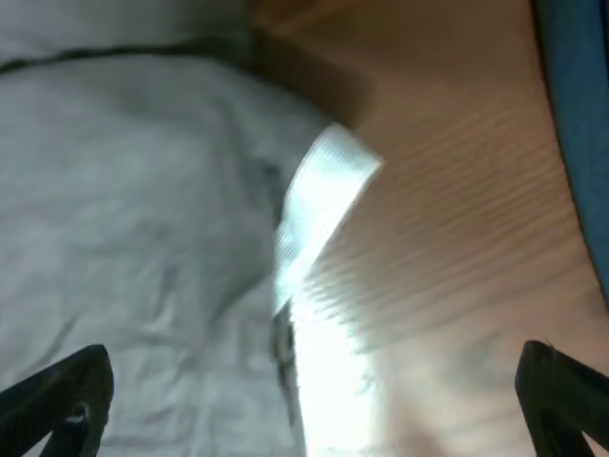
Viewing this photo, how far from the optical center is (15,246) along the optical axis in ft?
0.68

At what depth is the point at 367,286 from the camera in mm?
211

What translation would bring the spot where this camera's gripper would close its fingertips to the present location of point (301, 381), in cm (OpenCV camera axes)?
(-0.3, 5.0, 13.1)

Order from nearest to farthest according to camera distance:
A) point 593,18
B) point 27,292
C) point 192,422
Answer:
1. point 593,18
2. point 27,292
3. point 192,422

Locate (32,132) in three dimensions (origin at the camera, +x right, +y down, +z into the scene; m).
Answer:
(-0.126, -0.044, 0.191)

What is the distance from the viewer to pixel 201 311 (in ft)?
0.71

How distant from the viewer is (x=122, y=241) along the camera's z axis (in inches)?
8.09

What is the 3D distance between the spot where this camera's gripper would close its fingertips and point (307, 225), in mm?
100

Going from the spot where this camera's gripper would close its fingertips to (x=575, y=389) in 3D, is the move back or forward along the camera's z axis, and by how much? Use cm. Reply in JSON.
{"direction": "back", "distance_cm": 2.1}

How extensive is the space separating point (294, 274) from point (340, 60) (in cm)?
10.3

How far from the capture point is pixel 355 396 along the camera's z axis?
0.23 meters

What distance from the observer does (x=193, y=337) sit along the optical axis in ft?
0.72

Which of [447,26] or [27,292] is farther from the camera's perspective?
[27,292]

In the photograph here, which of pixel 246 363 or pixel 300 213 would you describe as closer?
pixel 300 213

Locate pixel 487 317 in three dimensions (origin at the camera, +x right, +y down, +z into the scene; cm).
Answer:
(9.7, 4.7, 21.5)

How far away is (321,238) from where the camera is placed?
19.1cm

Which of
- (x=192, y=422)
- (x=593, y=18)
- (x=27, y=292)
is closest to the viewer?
(x=593, y=18)

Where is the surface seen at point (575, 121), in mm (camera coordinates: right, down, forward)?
(123, -48, 183)

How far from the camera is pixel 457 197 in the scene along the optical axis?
7.77 inches

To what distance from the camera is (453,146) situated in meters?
0.19

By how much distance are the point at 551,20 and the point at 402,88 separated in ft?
0.22

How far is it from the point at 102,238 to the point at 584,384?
0.662 ft

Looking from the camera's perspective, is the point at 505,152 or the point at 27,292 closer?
the point at 505,152

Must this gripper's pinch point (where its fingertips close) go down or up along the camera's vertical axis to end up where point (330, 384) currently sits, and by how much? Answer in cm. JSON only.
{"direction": "down", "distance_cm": 5.1}

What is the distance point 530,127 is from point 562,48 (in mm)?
34

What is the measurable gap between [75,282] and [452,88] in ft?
0.68
